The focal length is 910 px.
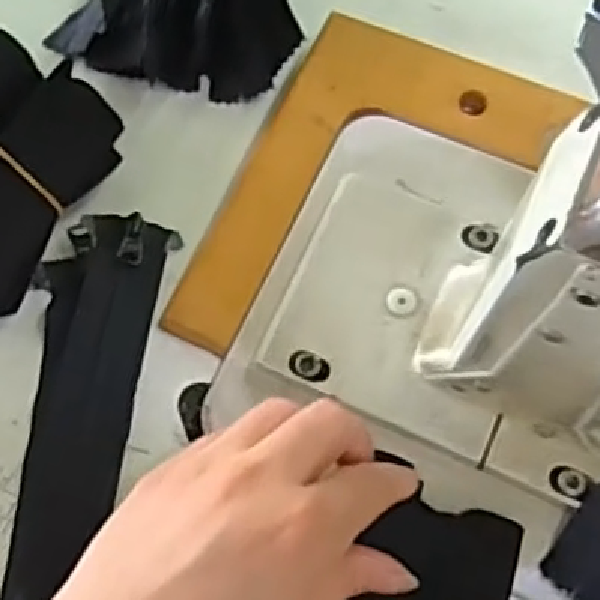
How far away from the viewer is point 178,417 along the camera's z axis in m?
0.395

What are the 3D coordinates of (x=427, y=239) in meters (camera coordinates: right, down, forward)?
(0.057, -0.027, 0.410)

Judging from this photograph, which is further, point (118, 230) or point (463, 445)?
point (118, 230)

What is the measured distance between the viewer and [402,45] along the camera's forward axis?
0.464 meters

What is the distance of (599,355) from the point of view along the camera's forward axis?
284mm

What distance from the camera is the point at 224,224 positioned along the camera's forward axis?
0.433 m

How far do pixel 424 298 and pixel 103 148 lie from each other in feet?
0.564

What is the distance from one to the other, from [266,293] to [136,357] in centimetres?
6.5

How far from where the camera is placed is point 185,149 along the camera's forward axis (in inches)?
18.24

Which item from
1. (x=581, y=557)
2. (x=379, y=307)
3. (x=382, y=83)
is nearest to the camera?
(x=581, y=557)

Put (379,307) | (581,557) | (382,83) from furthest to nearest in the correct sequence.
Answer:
(382,83), (379,307), (581,557)

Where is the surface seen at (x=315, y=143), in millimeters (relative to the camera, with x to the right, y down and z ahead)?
(7, -76, 441)

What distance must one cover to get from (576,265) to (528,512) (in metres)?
0.159

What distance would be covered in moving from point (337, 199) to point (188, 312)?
0.086 meters

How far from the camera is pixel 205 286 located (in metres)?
0.419

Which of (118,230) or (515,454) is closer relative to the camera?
(515,454)

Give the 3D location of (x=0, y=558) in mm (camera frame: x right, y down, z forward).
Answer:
(-119, 103, 362)

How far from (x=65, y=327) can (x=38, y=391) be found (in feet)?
0.104

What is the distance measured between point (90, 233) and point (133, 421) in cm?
9.5

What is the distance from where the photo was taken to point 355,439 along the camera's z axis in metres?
0.336

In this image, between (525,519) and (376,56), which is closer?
(525,519)

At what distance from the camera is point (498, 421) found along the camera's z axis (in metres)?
0.380

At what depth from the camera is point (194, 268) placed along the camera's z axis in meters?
0.425
